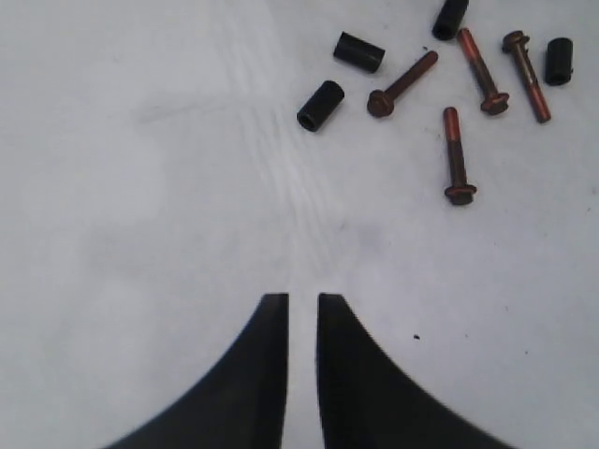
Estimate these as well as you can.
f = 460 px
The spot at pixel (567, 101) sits 0.361 meters from the camera.
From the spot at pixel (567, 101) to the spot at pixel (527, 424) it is 0.237 meters.
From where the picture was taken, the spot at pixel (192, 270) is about 0.278 meters away.
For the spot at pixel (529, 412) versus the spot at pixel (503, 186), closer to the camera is the spot at pixel (529, 412).
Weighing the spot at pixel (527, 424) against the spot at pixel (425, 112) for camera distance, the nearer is the spot at pixel (527, 424).
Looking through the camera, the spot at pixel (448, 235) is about 0.312 meters away.
